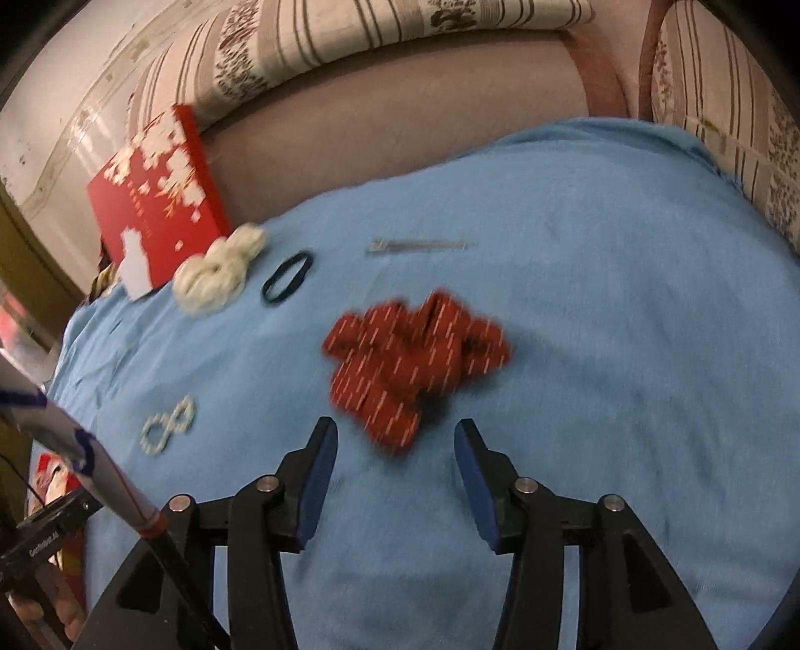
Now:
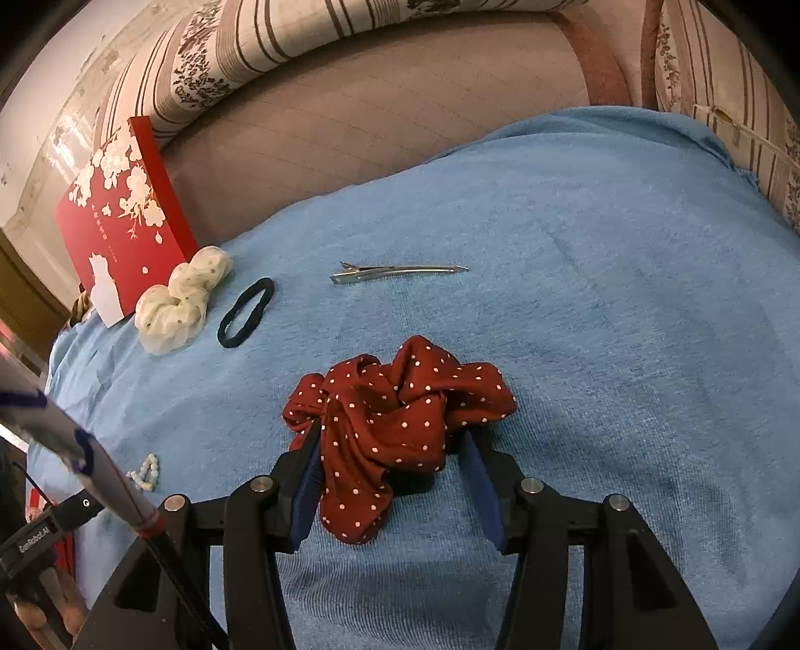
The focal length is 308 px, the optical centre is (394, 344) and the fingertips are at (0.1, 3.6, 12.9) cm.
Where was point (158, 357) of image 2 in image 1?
[194, 318]
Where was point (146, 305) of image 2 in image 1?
[186, 271]
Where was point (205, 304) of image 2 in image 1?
[245, 272]
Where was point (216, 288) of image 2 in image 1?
[255, 258]
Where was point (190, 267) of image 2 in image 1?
[232, 239]
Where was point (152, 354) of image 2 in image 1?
[188, 315]
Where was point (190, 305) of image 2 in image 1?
[231, 271]
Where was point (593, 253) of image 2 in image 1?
[584, 237]
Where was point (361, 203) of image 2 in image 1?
[386, 193]
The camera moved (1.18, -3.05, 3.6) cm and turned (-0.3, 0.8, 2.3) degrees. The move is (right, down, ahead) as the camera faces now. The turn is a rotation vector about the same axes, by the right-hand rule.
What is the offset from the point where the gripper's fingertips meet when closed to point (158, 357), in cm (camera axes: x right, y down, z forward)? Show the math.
Match in image 1: (194, 318)
Lens distortion: too large to triangulate
Estimated depth ≈ 22.6 cm
Right of the camera ≈ -22.1 cm
Down from the camera ≈ 1.2 cm
Offset = (right, down, depth) - fingertips = (-22.1, 1.2, 22.6) - (0.1, 3.6, 12.9) = (-22.2, -2.4, 9.7) cm
Between the fingers? no
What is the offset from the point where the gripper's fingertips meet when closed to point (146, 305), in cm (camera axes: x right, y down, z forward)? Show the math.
Match in image 1: (186, 271)
Lens distortion: too large to triangulate
Estimated depth ≈ 21.9 cm
Right of the camera ≈ -23.5 cm
Down from the camera ≈ -3.8 cm
Offset = (right, down, depth) - fingertips = (-23.5, -3.8, 21.9) - (0.1, 3.6, 12.9) = (-23.6, -7.4, 9.0) cm
Between the fingers? no
